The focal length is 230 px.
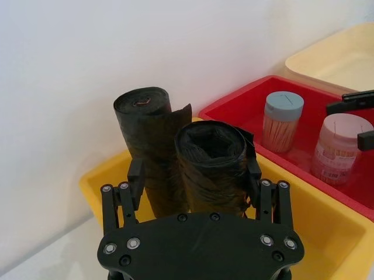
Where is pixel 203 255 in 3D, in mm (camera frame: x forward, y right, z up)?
(94, 7, -48)

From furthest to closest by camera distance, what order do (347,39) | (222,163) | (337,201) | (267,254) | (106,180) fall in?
1. (347,39)
2. (106,180)
3. (337,201)
4. (222,163)
5. (267,254)

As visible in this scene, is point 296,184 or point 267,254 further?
point 296,184

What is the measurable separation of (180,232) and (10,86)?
0.19 m

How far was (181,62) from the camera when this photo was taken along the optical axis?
0.962 ft

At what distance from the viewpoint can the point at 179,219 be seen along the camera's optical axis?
0.12 meters

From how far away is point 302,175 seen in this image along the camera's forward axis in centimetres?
23.5

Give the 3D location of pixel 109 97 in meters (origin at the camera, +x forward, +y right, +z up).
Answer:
(0.255, -0.085, 0.048)

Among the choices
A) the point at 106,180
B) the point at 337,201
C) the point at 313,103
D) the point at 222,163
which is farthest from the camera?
the point at 313,103

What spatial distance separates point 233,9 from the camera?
321 millimetres

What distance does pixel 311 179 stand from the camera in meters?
0.23

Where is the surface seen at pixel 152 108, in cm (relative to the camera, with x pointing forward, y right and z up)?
(18.6, -2.7, 2.6)

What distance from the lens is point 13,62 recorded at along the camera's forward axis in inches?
7.43

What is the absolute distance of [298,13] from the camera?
44.6cm

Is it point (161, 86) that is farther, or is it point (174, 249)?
point (161, 86)

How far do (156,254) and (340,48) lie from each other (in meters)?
0.66

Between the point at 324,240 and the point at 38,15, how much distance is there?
327 mm

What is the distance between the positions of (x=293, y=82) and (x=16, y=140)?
0.38m

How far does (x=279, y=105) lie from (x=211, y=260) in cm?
26.2

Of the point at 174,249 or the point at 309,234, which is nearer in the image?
the point at 174,249

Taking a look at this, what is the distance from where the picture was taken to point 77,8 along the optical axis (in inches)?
7.82

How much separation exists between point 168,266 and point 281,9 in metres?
0.46

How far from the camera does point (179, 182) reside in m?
0.23
